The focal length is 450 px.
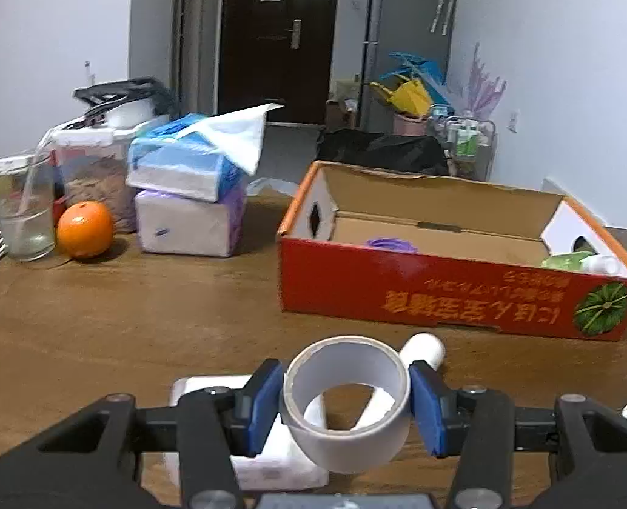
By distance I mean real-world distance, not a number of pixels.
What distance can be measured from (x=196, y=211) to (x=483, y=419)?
39.4 centimetres

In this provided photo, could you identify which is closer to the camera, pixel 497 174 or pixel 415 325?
pixel 415 325

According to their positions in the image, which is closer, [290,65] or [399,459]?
[399,459]

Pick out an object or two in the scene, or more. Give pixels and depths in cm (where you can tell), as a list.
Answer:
- smooth grey tape ring (347, 415)
- wood-grain counter (108, 328): 35.0 cm

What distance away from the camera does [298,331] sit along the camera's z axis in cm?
36.6

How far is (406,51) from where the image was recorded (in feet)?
9.12

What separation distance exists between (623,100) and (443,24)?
2.00m

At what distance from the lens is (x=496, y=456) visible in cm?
7.0

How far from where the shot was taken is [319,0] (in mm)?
4114

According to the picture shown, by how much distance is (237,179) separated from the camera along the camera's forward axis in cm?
45.7

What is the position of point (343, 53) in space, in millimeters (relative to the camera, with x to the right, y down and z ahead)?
(284, -2079, 4371)

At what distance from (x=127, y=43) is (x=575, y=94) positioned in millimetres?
2347

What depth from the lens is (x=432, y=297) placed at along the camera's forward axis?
0.36m

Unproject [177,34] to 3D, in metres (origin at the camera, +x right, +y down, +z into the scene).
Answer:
(-1.136, -1.795, 3.295)

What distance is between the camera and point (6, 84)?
2.33 metres

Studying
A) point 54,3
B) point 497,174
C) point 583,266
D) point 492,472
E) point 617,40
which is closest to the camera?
point 492,472

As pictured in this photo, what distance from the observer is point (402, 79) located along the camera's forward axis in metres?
2.60

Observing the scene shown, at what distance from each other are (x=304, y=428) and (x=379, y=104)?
3.01 metres
